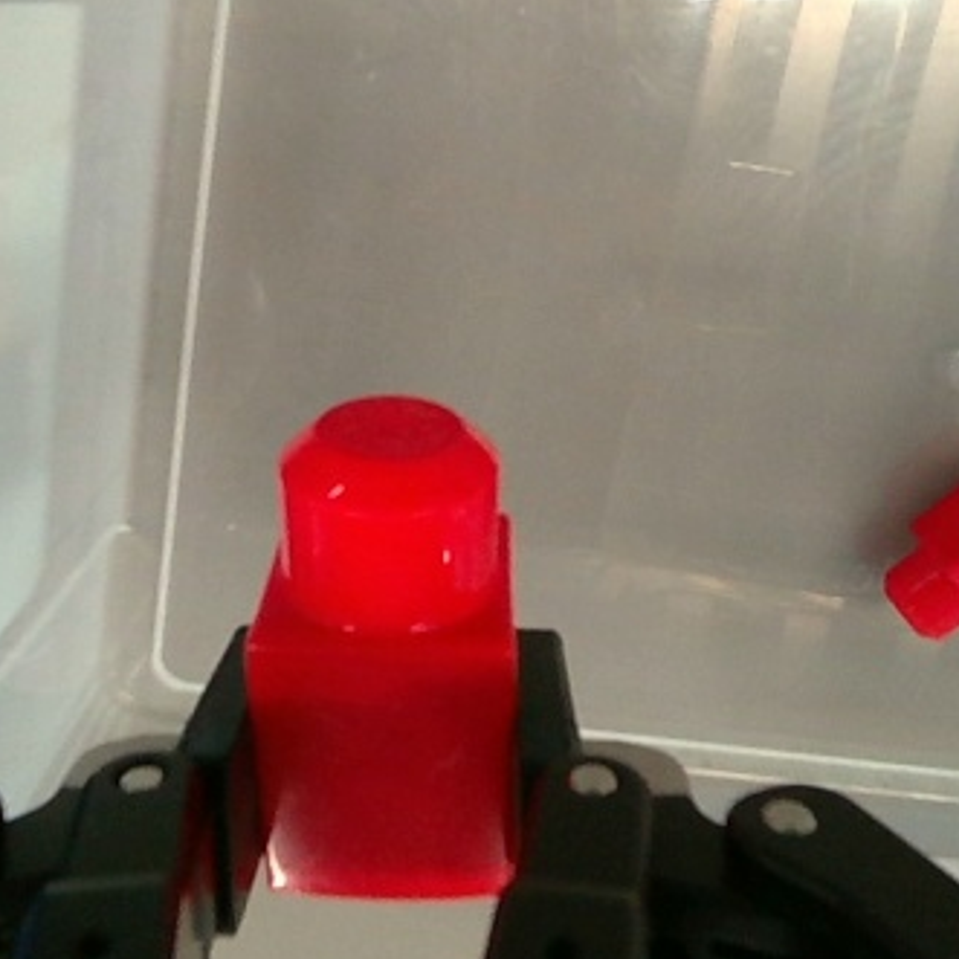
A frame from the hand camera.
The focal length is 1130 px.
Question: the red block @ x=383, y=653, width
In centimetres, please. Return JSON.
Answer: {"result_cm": 3.1}

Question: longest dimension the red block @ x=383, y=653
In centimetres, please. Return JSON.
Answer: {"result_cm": 6.1}

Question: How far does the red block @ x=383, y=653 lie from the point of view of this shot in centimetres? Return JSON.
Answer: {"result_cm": 12.9}

